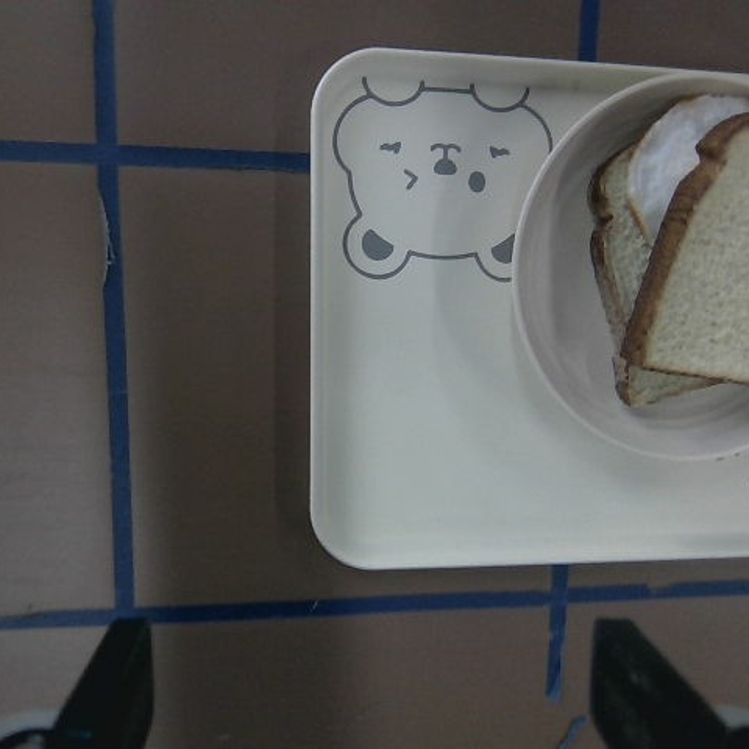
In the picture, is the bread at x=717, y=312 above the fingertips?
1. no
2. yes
2. yes
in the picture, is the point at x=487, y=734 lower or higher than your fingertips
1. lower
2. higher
1. lower
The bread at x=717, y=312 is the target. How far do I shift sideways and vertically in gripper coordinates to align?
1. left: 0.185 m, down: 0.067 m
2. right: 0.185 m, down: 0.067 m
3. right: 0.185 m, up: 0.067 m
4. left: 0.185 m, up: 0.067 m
3. right: 0.185 m, up: 0.067 m
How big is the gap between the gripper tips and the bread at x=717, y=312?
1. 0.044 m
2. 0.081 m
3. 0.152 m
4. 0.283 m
4. 0.283 m
